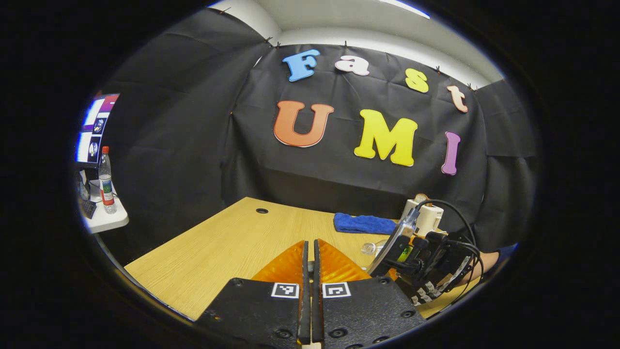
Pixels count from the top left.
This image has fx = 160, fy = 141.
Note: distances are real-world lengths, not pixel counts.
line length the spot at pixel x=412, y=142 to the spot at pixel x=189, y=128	118 cm
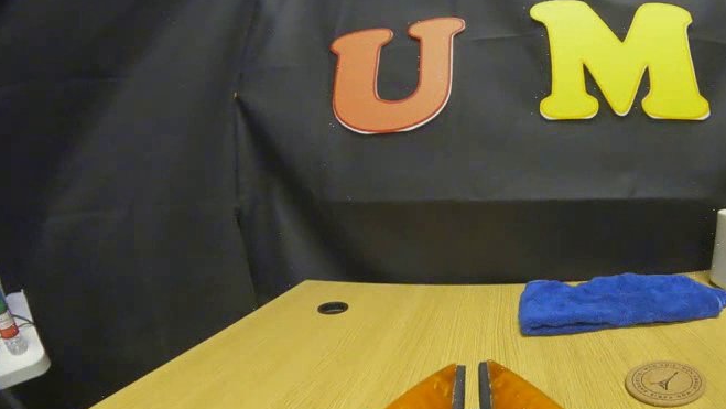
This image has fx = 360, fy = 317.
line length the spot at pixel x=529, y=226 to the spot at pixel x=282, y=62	75 cm
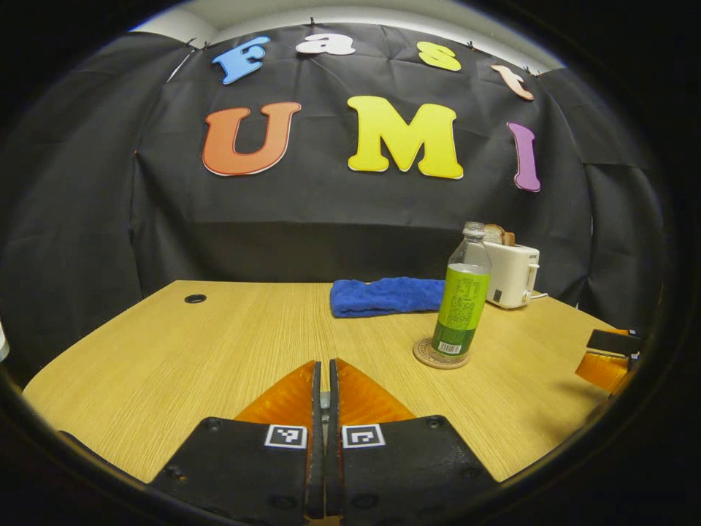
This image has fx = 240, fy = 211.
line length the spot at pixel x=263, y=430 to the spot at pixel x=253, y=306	42 cm
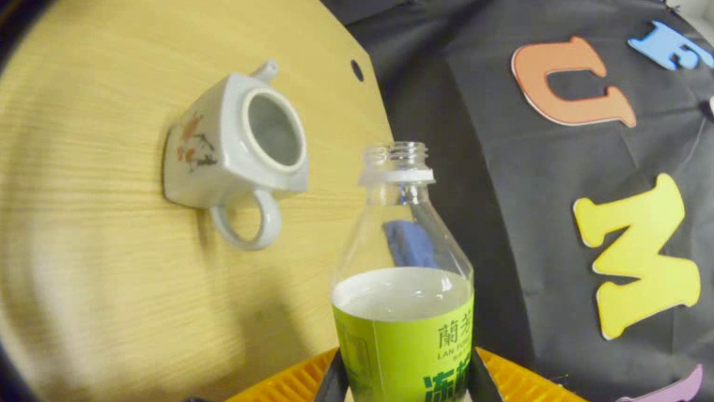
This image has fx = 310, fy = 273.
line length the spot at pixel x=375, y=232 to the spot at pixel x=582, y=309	60 cm
